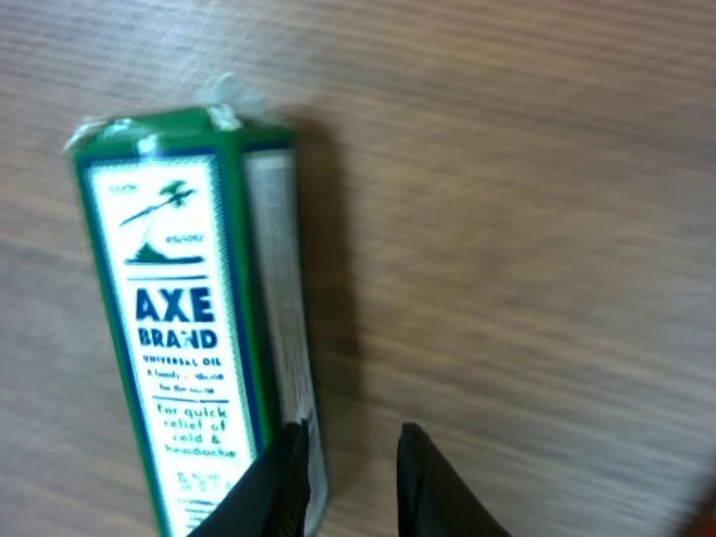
Tell me which of the point at (170,472) and the point at (72,416) is more distant from the lens. Answer in a sentence.
=> The point at (72,416) is farther.
Give the range difference of the point at (120,434) relative to the point at (418,27). (in inches) Tell me briefly.
=> Approximately 1.7 inches.
what depth is the point at (108,455) at
(in inches) Tell me briefly.
=> 5.4 inches from the camera.
How much distance separates the camera from the point at (294,90) (inches)? Tell me briefly.
=> 3.9 inches.
What is the distance between the camera and the point at (300,172) (inches)? Answer in a sentence.
=> I'd estimate 4.1 inches.
Q: distance between the point at (170,472) and the point at (418,27) (inches)? Answer in a sentence.
=> It's about 4.0 inches.
Distance, the point at (294,90) to the point at (300,172) (inches)? Tell me briefly.
=> Around 0.7 inches, point to point.
